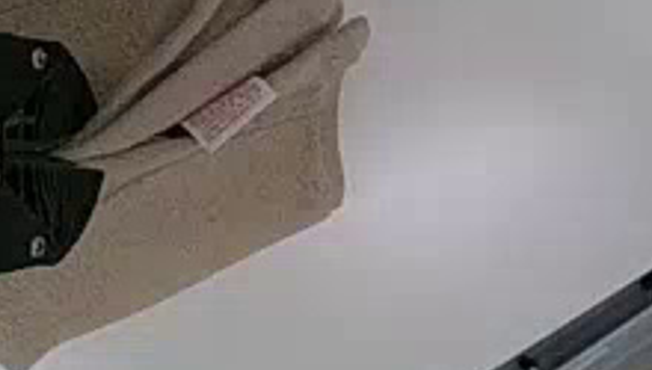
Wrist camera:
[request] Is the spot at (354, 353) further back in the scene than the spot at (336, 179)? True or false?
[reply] True
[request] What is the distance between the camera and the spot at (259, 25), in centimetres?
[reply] 28.6 cm
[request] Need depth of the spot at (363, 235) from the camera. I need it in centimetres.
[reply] 39.1 cm
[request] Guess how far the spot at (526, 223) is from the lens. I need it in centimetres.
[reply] 45.4 cm
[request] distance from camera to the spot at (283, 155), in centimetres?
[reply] 33.2 cm
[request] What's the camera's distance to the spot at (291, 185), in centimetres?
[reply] 34.4 cm
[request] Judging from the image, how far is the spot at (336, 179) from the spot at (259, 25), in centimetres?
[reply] 10.4 cm
